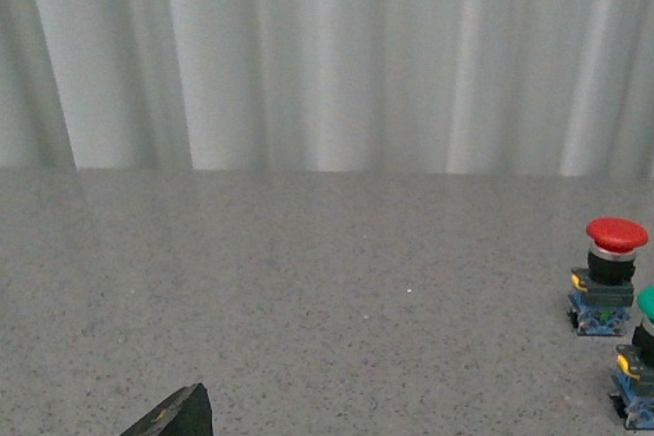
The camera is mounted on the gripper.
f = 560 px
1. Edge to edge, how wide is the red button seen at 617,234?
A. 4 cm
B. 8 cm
A.
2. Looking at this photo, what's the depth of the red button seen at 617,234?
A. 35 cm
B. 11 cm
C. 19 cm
A.
